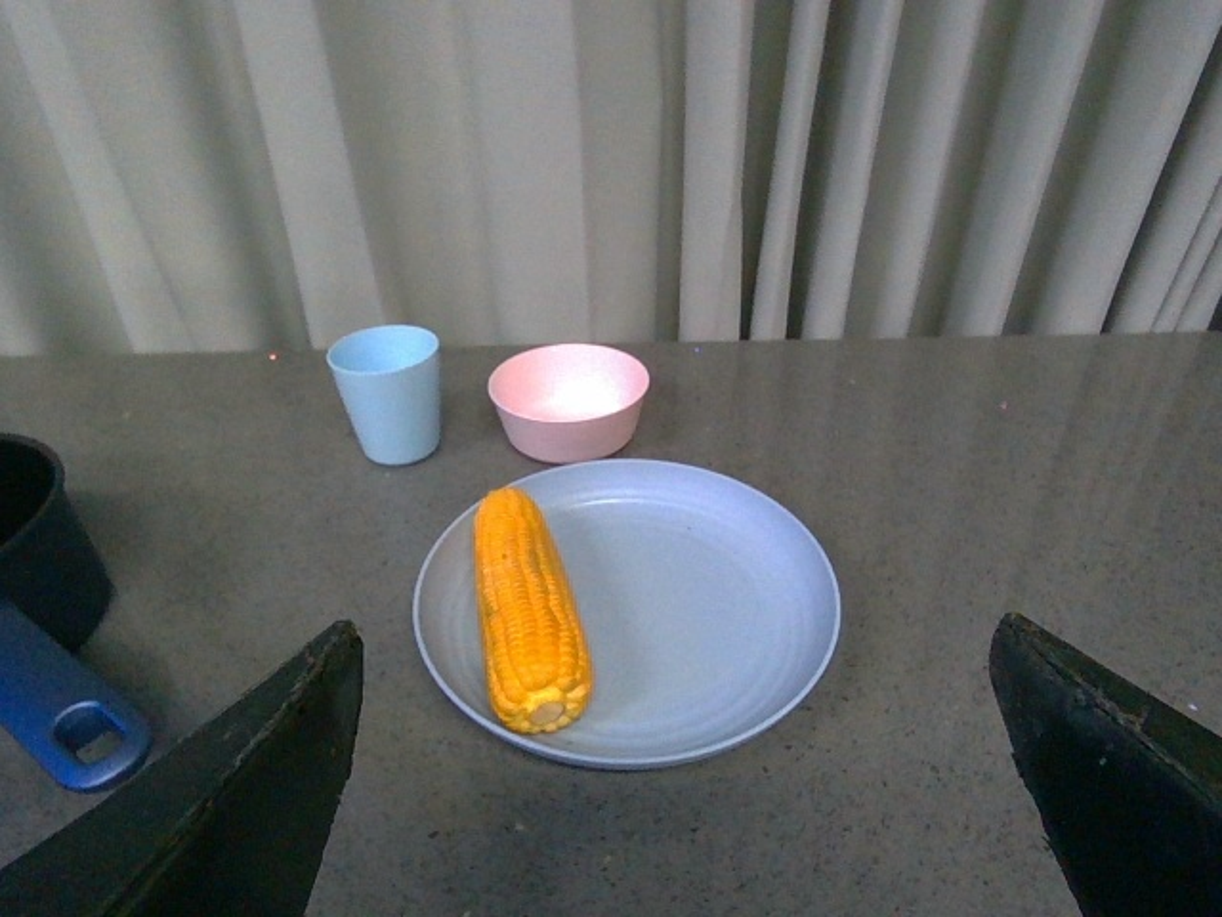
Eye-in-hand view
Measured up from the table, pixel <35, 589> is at five centimetres.
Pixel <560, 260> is eight centimetres above the table.
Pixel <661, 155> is sixteen centimetres above the table.
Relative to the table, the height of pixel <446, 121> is nineteen centimetres.
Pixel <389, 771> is zero centimetres above the table.
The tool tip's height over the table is twenty-three centimetres.
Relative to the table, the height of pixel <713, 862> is zero centimetres.
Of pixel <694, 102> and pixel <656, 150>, pixel <694, 102> is higher.
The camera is thirty centimetres above the table.
